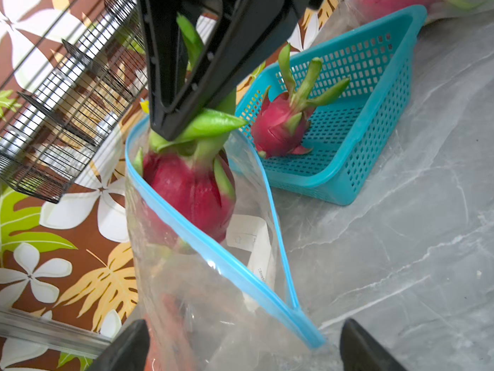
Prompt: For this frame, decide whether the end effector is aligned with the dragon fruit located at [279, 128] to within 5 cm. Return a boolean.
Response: False

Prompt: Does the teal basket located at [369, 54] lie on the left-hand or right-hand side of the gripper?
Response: right

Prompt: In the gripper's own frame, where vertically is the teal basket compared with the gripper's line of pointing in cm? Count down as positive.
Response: -11.1

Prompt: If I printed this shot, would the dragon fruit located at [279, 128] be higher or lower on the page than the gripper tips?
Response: Higher

